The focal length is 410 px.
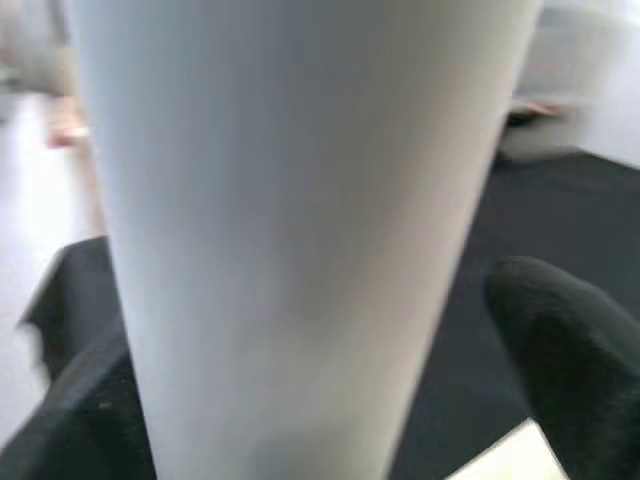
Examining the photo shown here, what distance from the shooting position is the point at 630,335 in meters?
0.061

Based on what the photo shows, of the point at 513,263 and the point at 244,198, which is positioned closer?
the point at 244,198

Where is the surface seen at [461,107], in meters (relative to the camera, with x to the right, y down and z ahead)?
(0.015, -0.014, 0.043)

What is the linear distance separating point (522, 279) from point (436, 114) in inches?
2.04

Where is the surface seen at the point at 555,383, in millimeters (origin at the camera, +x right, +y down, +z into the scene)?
(40, 25, 69)

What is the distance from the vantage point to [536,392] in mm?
72

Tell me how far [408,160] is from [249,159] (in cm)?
1.6

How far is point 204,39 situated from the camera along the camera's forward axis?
3.5 cm

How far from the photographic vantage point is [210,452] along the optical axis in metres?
0.058

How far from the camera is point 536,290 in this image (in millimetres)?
75

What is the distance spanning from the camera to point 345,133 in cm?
3.8

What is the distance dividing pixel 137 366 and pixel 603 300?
0.250 ft

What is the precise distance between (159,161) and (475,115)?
0.034 meters

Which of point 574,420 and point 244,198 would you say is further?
point 574,420

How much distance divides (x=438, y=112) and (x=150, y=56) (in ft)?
0.102

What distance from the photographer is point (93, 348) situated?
6.8 cm

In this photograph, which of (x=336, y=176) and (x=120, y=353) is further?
(x=120, y=353)

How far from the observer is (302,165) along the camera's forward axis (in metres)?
0.040

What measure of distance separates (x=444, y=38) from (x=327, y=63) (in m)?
0.011

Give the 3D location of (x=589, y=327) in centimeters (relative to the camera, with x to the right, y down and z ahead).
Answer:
(4.3, 1.4, 6.4)

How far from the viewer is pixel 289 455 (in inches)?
2.31
